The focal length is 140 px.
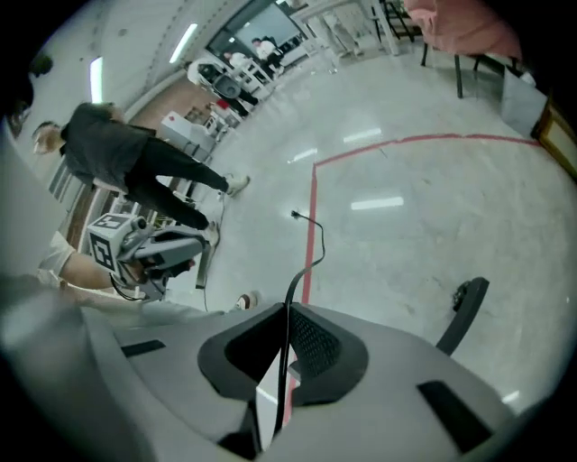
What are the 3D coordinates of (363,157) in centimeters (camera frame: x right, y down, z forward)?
(33.1, -34.4, 50.3)

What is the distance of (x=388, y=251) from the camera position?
0.373 metres

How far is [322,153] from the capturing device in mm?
653

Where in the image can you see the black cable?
[322, 241]

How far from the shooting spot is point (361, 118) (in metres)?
0.560

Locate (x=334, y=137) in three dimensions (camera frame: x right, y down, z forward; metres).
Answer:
(0.254, -0.544, 0.636)

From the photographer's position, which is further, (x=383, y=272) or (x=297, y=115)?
(x=297, y=115)

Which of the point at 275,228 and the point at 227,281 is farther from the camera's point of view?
the point at 227,281

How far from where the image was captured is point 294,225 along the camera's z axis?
0.628m

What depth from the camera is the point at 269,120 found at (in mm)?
1299

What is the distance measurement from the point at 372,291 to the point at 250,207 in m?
0.835

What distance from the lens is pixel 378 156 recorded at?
0.463 m

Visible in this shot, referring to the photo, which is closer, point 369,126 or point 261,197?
point 369,126

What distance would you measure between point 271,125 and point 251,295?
1543 millimetres

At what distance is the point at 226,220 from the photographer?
41.96 inches

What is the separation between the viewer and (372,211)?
433 mm

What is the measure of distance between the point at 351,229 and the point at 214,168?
2492 mm

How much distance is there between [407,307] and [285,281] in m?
0.451
